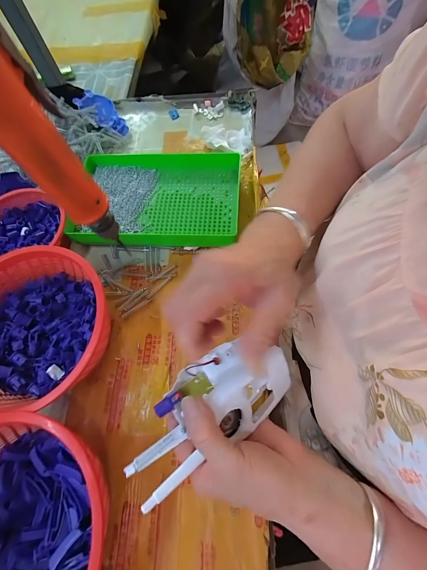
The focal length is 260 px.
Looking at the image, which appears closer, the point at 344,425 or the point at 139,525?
the point at 344,425

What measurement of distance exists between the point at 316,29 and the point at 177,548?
168.0 centimetres

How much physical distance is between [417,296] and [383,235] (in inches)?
1.80

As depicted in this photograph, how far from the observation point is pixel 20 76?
143 millimetres

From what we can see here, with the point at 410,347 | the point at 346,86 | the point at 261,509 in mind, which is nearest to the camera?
the point at 410,347

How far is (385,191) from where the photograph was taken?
0.645ft

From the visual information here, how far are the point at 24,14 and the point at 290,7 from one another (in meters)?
1.034

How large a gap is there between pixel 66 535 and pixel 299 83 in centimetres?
171.6

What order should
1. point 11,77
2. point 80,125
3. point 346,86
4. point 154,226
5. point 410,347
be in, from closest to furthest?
point 11,77 → point 410,347 → point 154,226 → point 80,125 → point 346,86

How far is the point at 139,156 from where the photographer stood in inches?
16.02

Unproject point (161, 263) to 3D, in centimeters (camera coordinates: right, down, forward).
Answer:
(-7.3, -3.0, 37.6)

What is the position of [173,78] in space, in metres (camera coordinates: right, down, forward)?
(-0.246, -1.285, 1.643)

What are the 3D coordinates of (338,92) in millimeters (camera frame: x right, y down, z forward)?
(557, -855, 1173)

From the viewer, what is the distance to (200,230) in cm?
37.9

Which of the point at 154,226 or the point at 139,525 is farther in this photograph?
the point at 154,226

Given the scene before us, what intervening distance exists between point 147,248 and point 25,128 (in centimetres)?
23.6

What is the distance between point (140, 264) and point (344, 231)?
10.51 inches

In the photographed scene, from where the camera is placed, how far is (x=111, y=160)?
0.418 meters

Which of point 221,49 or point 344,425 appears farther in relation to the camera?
point 221,49

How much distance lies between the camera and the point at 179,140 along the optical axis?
18.05 inches

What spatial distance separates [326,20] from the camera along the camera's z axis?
100.3 centimetres

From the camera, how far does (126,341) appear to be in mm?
336

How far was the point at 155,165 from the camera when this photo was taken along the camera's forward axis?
41.7cm
